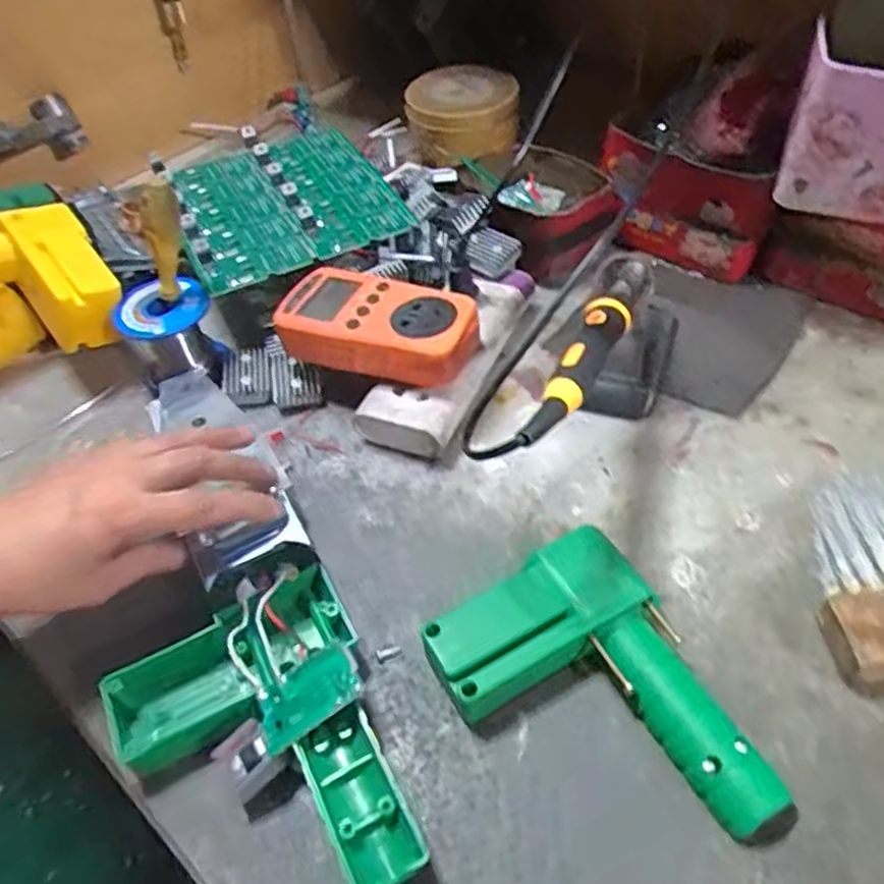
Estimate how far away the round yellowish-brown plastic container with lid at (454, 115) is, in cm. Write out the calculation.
Opposite edges: (404, 109), (519, 109)
True span across the line of sight ≈ 10.3 cm
Apparent span = 519 - 404 = 115 px
Focal length ≈ 710 px
Depth = focal length * true span / apparent span = 710 * 10.3 / 115 = 63.6 cm
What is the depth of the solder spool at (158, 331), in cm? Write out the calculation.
Opposite edges: (150, 280), (177, 376)
True span across the line of sight ≈ 6.9 cm
Apparent span = sqrt((177 - 150)^2 + (376 - 280)^2) = 100 px
Depth = focal length * true span / apparent span = 710 * 6.9 / 100 = 49.0 cm
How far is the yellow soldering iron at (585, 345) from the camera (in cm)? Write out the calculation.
Opposite edges: (643, 259), (526, 446)
True span across the line of sight ≈ 11.6 cm
Apparent span = sqrt((643 - 526)^2 + (446 - 259)^2) = 221 px
Depth = focal length * true span / apparent span = 710 * 11.6 / 221 = 37.3 cm
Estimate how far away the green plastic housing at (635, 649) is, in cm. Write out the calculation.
Opposite edges: (553, 540), (759, 843)
True span across the line of sight ≈ 17.1 cm
Apparent span = sqrt((759 - 553)^2 + (843 - 540)^2) = 366 px
Depth = focal length * true span / apparent span = 710 * 17.1 / 366 = 33.2 cm
